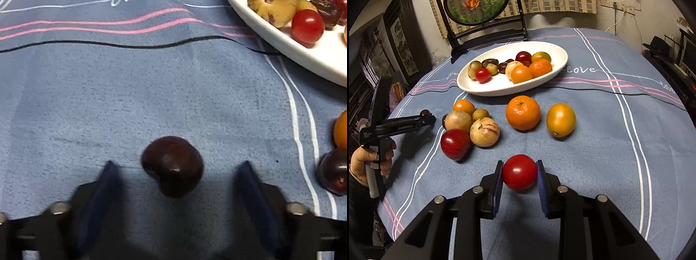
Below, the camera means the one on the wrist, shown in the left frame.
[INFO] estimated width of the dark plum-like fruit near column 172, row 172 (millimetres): 31
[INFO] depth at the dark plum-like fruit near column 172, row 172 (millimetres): 101
